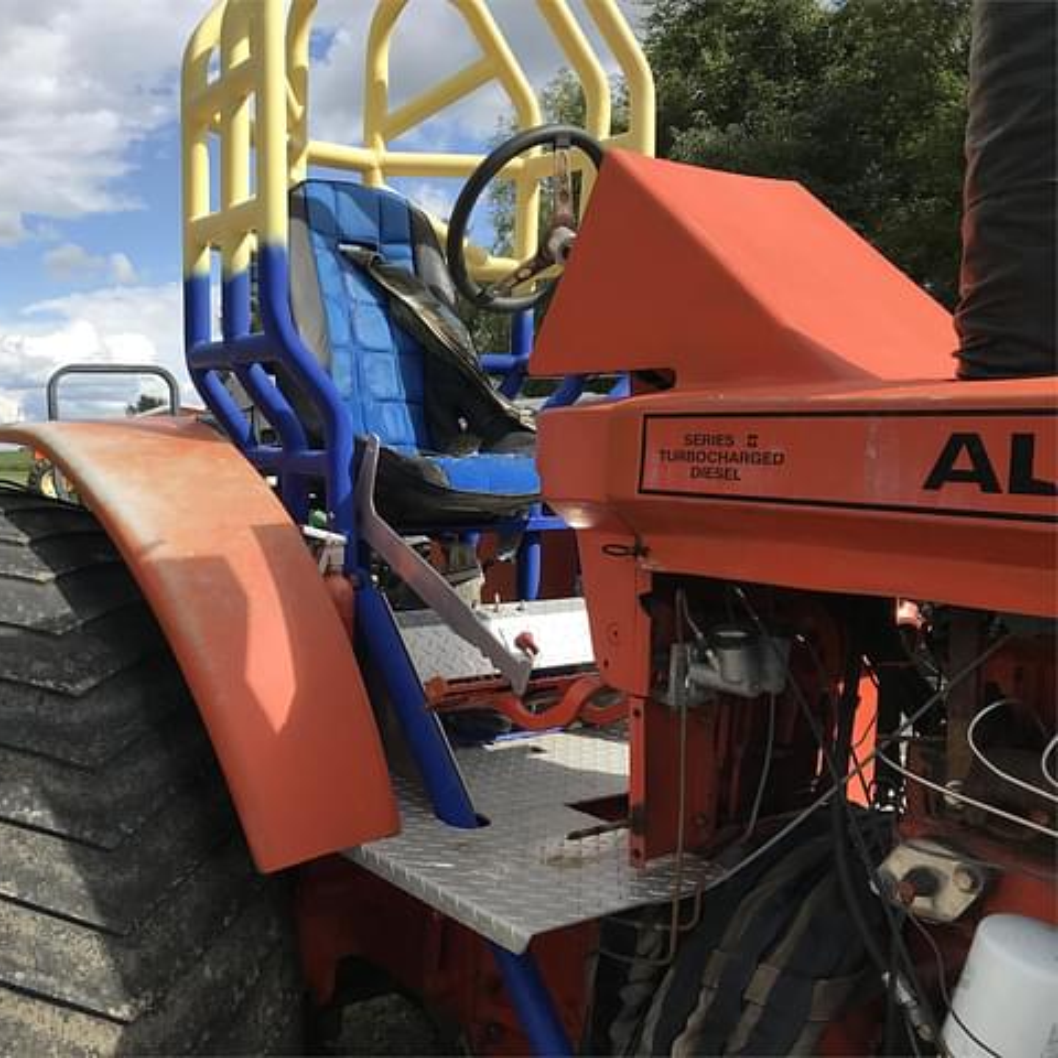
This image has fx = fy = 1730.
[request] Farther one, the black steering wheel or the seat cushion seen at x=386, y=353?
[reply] seat cushion
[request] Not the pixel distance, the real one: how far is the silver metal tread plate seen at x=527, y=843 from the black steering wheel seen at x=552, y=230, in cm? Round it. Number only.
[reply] 106
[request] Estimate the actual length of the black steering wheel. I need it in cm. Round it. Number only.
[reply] 34
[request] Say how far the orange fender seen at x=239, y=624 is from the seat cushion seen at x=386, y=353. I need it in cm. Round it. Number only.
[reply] 113
